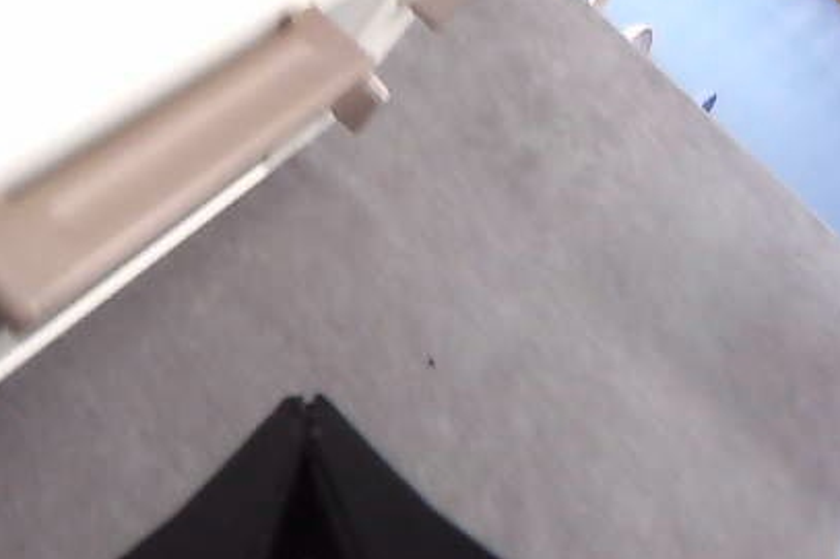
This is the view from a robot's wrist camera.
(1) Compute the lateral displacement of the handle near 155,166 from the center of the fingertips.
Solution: 3.6 cm to the left
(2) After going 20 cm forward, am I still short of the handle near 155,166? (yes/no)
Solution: No
